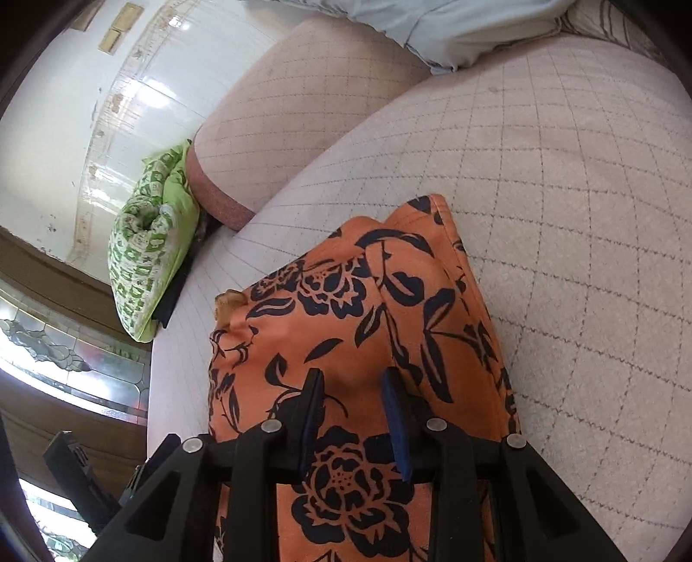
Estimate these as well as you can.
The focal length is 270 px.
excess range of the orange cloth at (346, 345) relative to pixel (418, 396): 1.4 inches
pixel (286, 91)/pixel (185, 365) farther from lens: pixel (185, 365)
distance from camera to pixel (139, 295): 19.3 inches
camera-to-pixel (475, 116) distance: 7.4 inches
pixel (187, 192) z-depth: 18.0 inches
